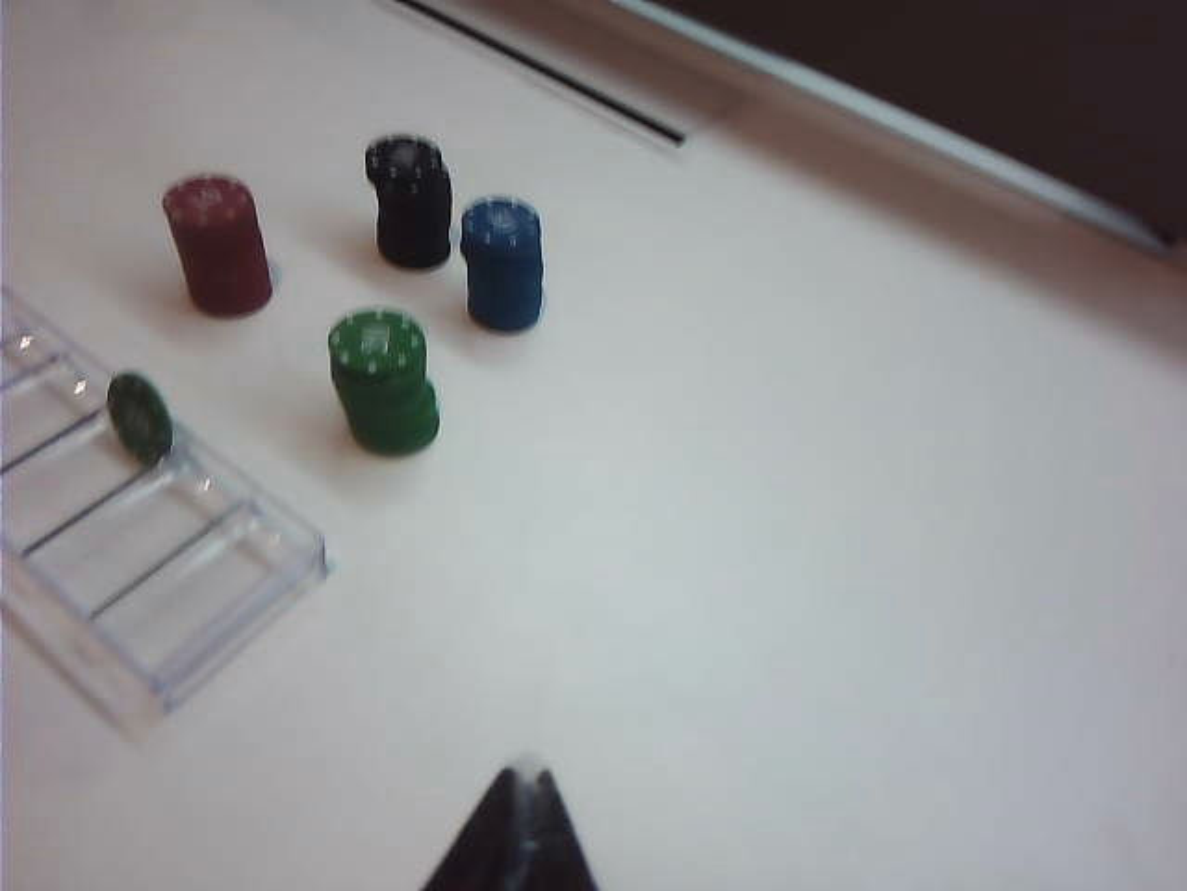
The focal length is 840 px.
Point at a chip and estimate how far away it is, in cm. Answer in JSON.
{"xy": [140, 416], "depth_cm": 34.5}
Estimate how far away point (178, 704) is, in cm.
29.6
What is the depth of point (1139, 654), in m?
0.367
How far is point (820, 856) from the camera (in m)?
0.294
